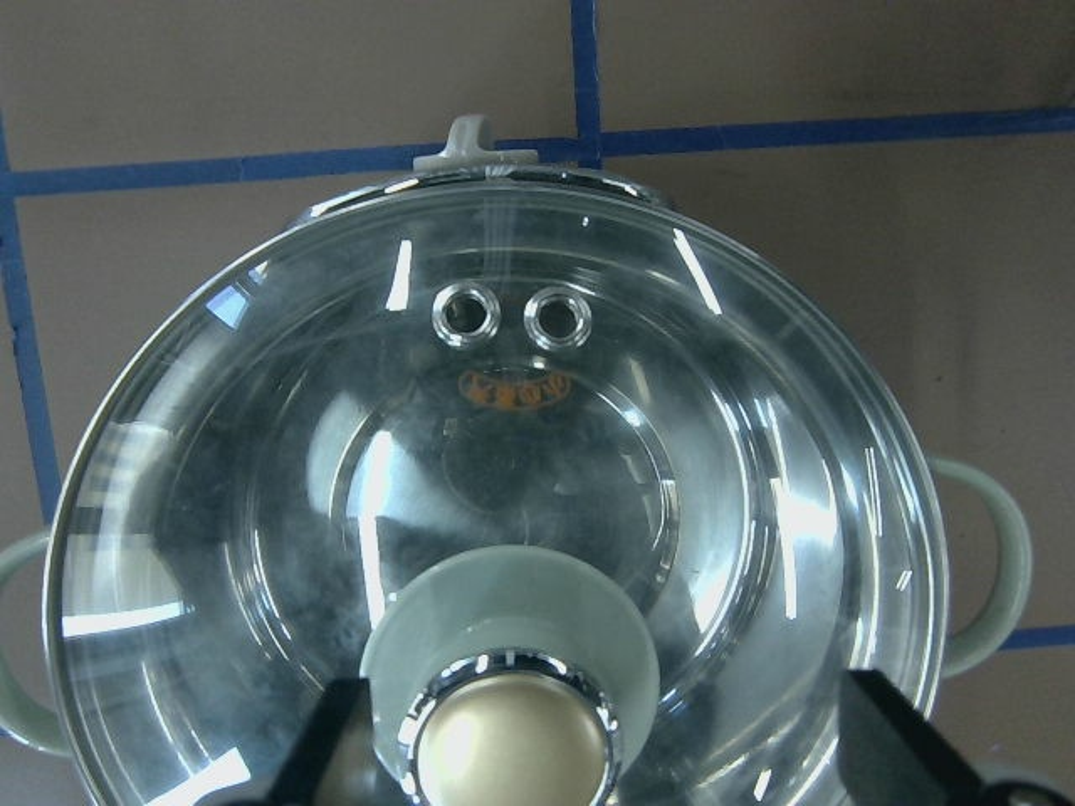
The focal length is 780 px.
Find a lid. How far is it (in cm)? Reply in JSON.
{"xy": [692, 462], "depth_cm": 23.8}
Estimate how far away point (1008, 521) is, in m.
0.227
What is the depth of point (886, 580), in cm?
21.8
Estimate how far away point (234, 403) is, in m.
0.209
